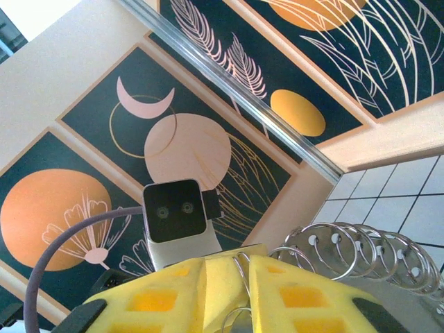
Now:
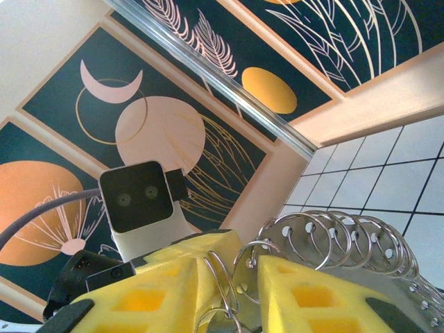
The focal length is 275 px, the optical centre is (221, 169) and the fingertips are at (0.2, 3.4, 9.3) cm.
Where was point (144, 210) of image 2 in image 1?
[180, 224]
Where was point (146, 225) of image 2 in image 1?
[180, 238]
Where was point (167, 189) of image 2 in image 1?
[202, 206]
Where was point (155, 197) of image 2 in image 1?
[191, 213]
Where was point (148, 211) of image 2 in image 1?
[184, 226]
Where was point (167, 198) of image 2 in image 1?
[202, 215]
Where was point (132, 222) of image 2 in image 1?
[169, 234]
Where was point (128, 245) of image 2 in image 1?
[162, 255]
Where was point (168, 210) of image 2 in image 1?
[202, 226]
